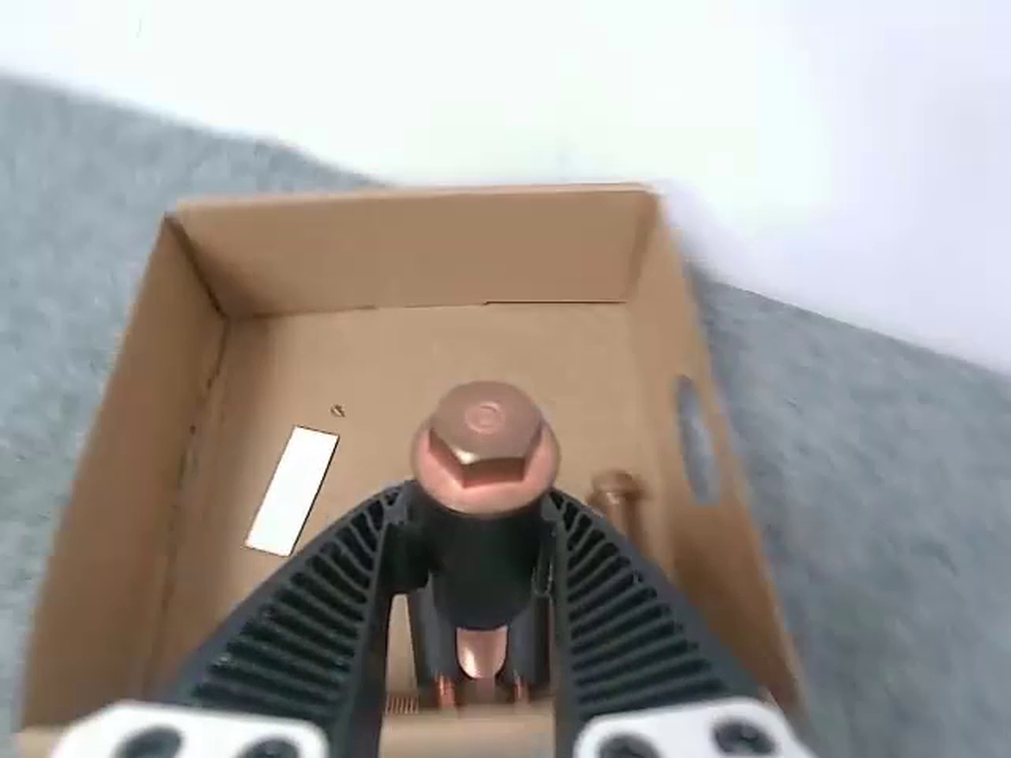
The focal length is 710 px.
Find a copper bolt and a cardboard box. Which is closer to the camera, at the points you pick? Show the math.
Copper bolt: at (616, 496), depth ≈ 26.3 cm
Cardboard box: at (286, 308), depth ≈ 31.6 cm
Comparison: 26.3 < 31.6
Closer: copper bolt
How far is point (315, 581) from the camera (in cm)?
9.7
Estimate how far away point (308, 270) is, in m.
0.30
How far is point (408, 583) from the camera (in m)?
0.12
